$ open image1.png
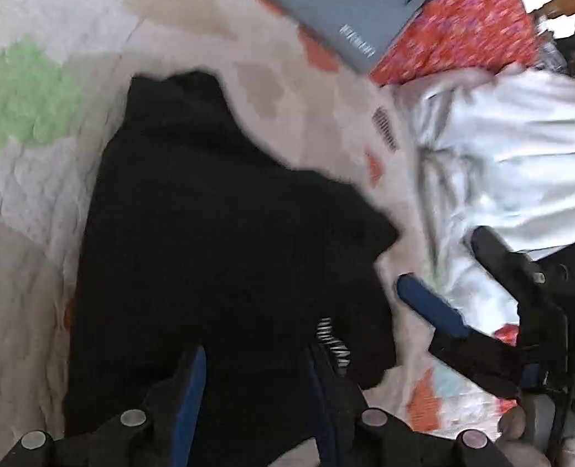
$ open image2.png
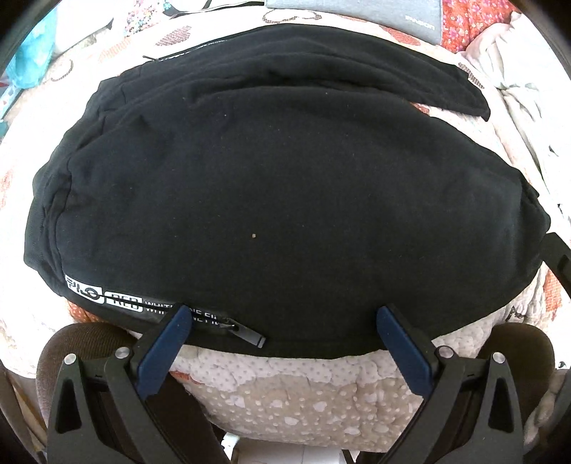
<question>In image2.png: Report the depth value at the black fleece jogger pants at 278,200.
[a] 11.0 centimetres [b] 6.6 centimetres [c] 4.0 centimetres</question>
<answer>a</answer>
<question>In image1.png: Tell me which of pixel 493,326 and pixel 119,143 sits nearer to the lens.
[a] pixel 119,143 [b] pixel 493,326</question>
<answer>a</answer>
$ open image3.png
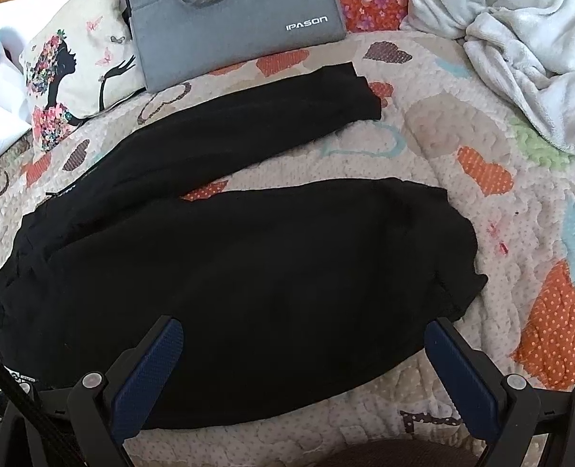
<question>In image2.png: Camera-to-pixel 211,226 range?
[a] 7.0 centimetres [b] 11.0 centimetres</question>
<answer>b</answer>
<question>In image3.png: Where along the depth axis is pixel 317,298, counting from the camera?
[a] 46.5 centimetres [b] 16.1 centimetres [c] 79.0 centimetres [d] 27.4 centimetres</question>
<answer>b</answer>
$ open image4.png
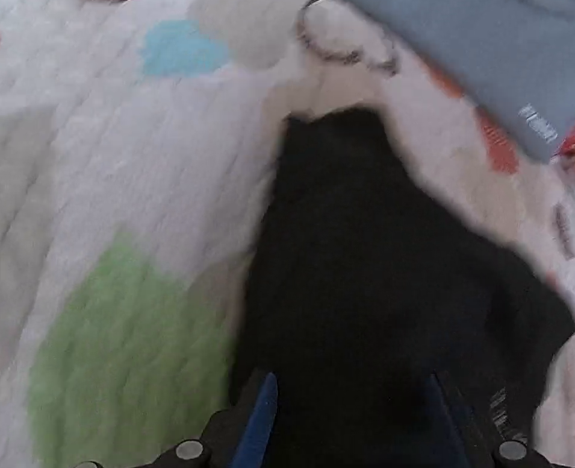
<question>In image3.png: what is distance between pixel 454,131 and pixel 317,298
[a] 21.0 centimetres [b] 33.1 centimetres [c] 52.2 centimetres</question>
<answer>a</answer>
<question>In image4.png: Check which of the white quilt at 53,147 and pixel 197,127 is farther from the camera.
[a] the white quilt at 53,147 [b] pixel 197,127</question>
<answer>b</answer>
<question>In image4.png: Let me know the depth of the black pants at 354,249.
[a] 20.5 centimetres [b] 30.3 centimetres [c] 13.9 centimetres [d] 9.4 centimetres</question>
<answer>c</answer>
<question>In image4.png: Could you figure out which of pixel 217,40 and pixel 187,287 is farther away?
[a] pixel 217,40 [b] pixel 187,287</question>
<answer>a</answer>
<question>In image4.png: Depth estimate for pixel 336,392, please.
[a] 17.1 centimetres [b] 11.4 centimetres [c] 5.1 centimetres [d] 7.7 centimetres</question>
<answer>b</answer>
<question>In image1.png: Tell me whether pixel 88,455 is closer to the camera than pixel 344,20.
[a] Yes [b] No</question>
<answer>a</answer>
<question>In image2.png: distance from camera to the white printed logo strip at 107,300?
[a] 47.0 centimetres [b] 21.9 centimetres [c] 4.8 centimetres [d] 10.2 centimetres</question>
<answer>d</answer>
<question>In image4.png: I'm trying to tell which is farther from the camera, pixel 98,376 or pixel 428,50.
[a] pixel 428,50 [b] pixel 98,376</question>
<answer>a</answer>
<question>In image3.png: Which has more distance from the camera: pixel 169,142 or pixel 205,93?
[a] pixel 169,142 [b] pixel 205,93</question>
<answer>b</answer>
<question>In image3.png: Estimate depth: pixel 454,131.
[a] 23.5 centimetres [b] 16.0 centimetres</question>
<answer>a</answer>
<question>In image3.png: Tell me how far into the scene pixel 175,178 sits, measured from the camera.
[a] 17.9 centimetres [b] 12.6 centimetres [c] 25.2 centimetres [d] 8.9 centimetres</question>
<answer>c</answer>
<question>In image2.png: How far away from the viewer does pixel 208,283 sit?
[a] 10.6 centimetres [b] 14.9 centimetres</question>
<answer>a</answer>
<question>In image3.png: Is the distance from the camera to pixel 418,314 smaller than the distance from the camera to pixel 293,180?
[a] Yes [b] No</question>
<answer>a</answer>
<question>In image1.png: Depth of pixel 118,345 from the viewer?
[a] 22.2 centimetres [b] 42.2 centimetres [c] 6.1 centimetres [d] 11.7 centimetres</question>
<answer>d</answer>
